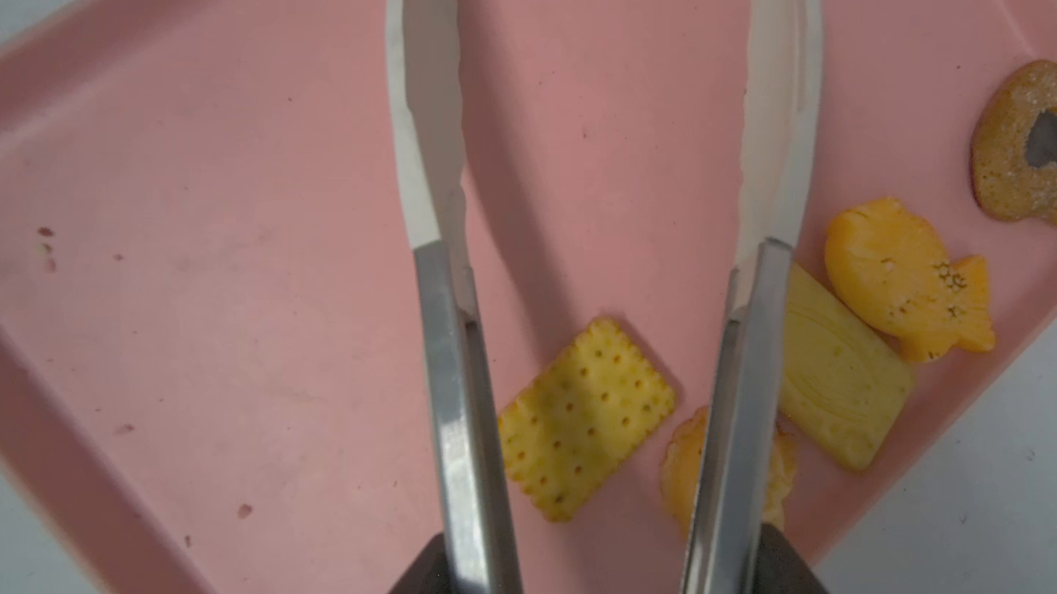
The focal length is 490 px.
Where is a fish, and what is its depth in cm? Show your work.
Location: (905, 274)
Endpoints: (838, 215), (991, 349)
Size in the image = √((991 - 838)² + (349 - 215)²) = 203 px
True size ≈ 7.6 cm
Distance from the camera = focal length × true size / size in the image = 490 × 7.6 / 203 = 18.3 cm
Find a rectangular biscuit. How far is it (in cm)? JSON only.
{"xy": [836, 378], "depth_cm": 17.6}
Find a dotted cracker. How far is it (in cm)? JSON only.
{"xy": [583, 416], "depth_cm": 16.7}
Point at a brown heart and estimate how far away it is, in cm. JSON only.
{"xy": [1039, 144], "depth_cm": 20.8}
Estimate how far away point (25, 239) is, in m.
0.152
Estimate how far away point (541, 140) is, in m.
0.182
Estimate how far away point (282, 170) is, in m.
0.164
